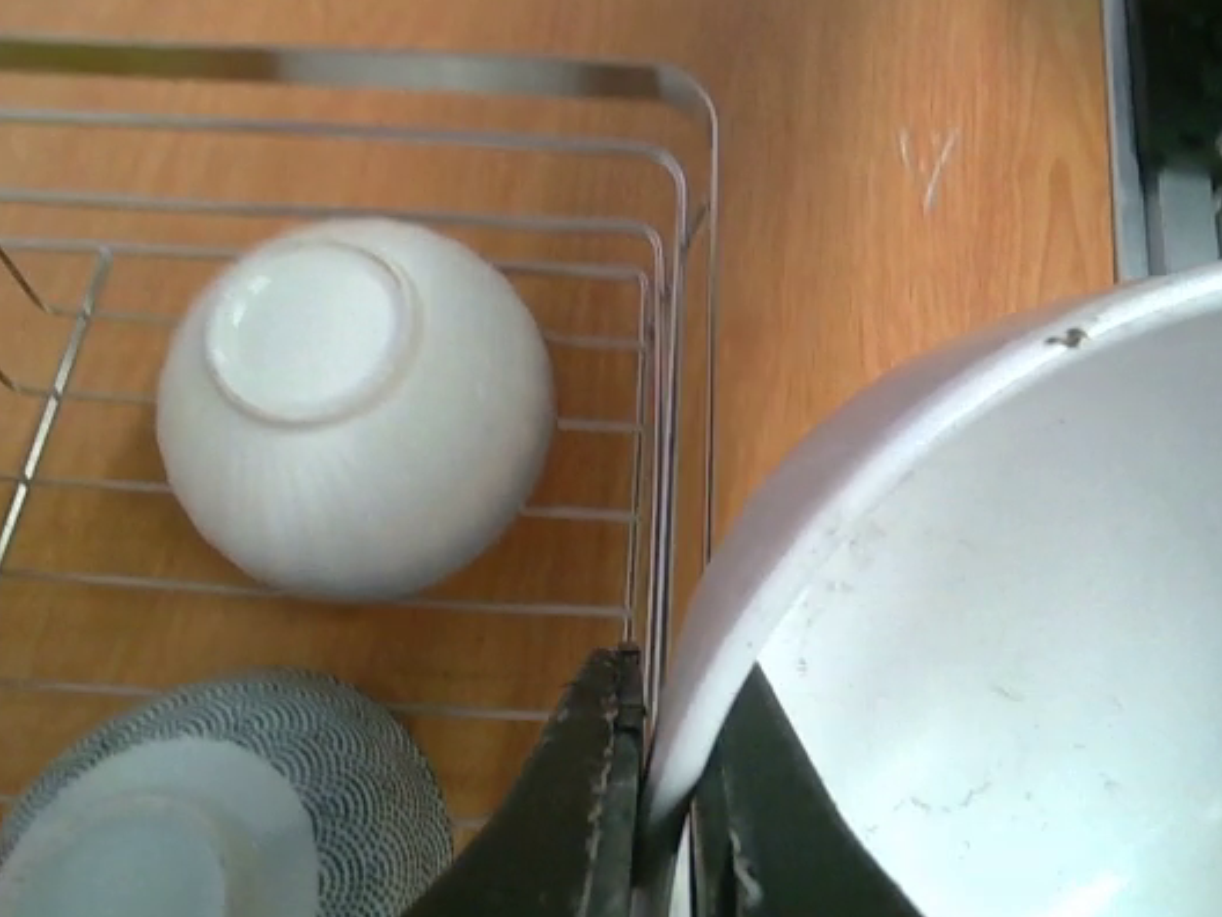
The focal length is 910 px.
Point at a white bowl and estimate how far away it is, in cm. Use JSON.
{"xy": [357, 399], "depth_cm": 23.1}
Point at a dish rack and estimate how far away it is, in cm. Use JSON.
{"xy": [105, 172], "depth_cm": 36.6}
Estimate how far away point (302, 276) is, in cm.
24.2
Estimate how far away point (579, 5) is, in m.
0.411
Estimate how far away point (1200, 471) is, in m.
0.112
